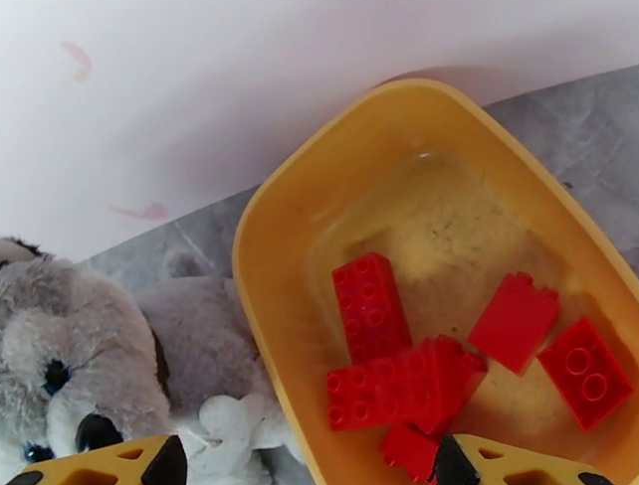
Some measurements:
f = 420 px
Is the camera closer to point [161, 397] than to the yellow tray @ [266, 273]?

Yes

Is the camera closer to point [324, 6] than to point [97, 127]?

Yes

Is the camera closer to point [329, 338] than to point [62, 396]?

No

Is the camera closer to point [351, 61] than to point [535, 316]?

No

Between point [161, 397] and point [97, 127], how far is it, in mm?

217

